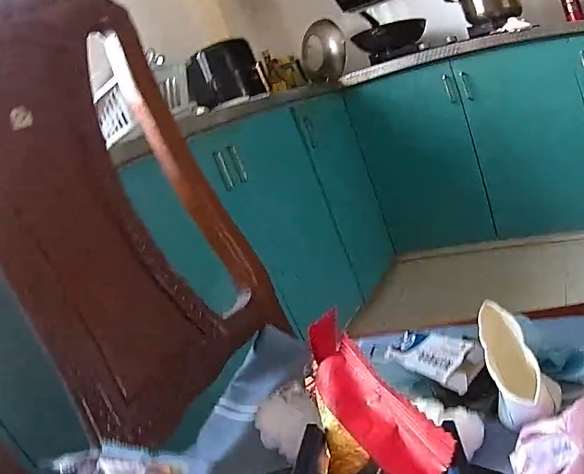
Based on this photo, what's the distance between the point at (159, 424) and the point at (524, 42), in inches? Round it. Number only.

58

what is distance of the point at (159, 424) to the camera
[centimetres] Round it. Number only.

39

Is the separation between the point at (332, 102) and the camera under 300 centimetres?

Yes.

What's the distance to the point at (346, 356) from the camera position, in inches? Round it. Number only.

5

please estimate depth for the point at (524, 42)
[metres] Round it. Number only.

1.23

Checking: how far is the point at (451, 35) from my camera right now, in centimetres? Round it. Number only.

170

